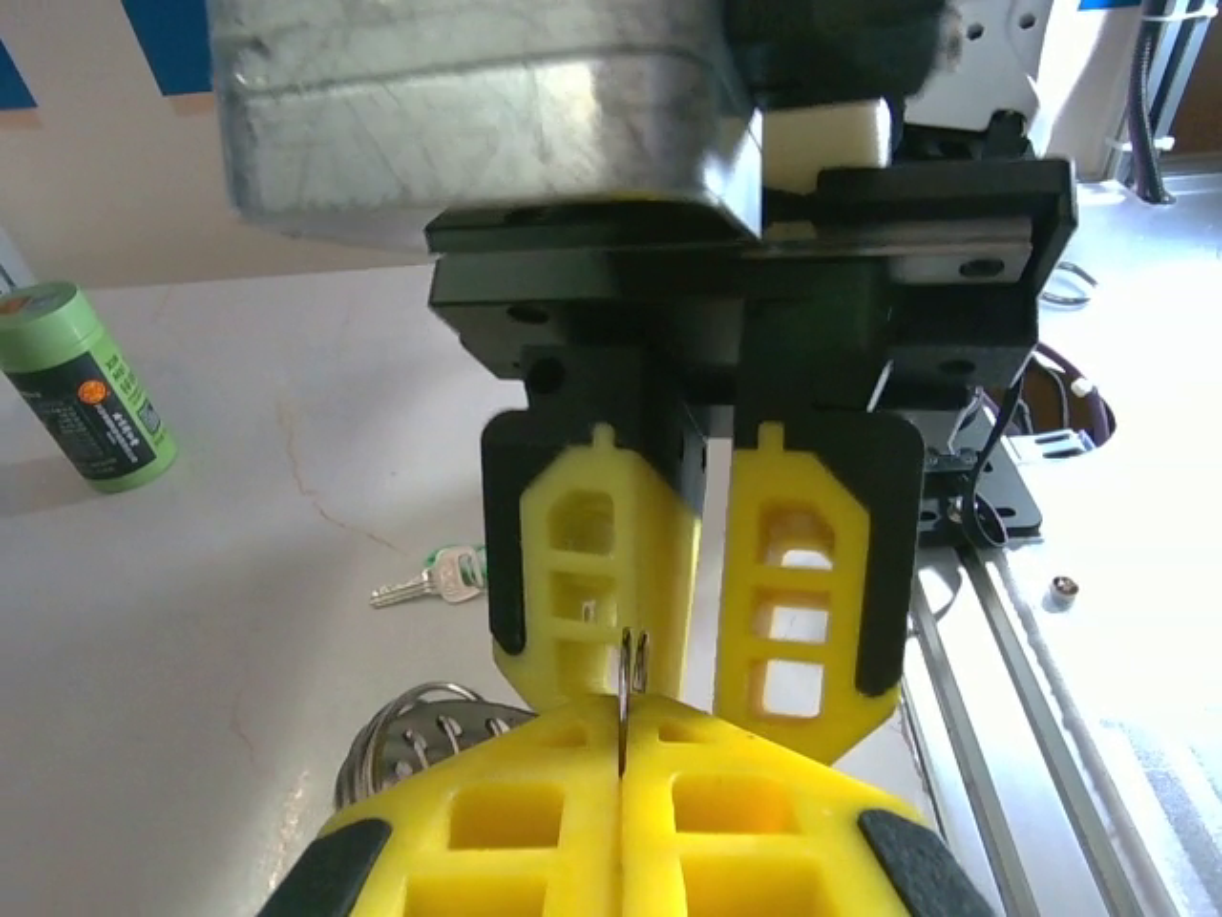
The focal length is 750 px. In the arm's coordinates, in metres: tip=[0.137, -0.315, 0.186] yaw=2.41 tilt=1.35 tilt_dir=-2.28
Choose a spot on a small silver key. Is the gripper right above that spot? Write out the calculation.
Small silver key: pixel (451, 577)
Going straight down, the gripper lands at: (624, 736)
Gap right in the image ~ -0.096 m
Gap up in the image ~ 0.181 m
Image right, in the arm's axes = (cos(yaw), sin(yaw)) = (cos(2.41), sin(2.41)) = (-0.744, 0.668)
Image up, in the arm's axes = (-sin(yaw), cos(yaw)) = (-0.668, -0.744)
Move = gap right * image right + gap up * image up = -0.096 * (-0.744, 0.668) + 0.181 * (-0.668, -0.744) = (-0.049, -0.199) m
New position = tip + move = (0.137, -0.315) + (-0.049, -0.199) = (0.088, -0.514) m
Distance to move = sqrt((-0.049)**2 + (-0.199)**2) = 0.205 m
Lined up (within 0.02 m)? 0.205 >= 0.02, so no
